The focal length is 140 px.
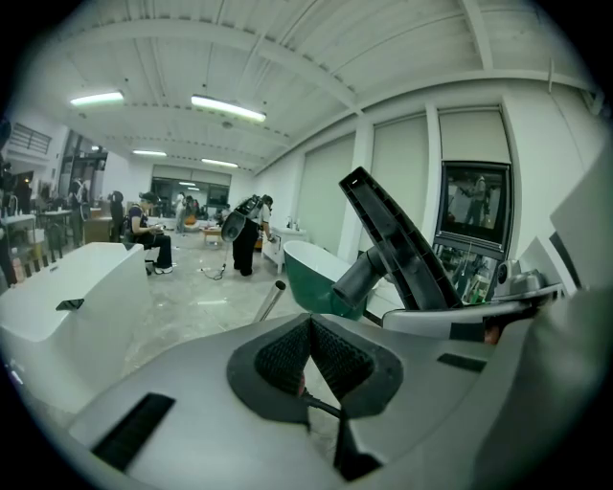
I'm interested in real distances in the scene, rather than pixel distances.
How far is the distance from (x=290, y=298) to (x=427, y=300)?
185.0 centimetres

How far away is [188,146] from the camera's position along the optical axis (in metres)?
3.071

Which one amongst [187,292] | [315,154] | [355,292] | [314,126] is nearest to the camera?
[355,292]

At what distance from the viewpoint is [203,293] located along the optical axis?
4.762 ft

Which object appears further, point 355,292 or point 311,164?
point 311,164

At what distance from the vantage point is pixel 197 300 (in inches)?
50.65

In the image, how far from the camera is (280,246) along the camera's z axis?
8.069 ft

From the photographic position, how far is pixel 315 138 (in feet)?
8.400

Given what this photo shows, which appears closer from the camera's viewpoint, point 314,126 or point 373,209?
point 373,209

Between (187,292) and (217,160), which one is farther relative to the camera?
(217,160)

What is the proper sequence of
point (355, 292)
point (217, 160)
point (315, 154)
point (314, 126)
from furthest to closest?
point (217, 160) → point (315, 154) → point (314, 126) → point (355, 292)

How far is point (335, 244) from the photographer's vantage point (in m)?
2.266

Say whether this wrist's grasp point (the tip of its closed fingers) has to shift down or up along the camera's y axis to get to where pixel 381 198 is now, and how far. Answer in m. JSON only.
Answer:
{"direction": "up", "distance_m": 0.106}

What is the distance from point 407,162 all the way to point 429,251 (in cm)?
191.8

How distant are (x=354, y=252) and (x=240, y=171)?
15.684 feet

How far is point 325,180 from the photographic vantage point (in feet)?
8.263

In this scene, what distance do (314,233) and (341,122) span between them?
2048 mm

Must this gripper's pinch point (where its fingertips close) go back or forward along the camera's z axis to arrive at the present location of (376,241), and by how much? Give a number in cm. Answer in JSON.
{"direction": "forward", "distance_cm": 3.4}

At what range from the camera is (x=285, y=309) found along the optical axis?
60.15 inches

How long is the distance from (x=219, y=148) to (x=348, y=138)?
12.898 ft

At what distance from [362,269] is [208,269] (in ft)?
8.506

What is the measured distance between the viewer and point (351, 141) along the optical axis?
2050 mm

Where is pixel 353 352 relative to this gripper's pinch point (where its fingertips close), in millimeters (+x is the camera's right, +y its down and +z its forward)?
(18, 11, -40)

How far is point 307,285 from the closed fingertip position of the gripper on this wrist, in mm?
1436

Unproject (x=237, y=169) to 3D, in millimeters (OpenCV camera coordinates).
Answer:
(-2503, -2547, 4445)

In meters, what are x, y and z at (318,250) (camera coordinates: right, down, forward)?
(0.147, 0.117, 2.149)

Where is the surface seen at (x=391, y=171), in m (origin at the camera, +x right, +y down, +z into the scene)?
(1.031, -0.885, 1.556)
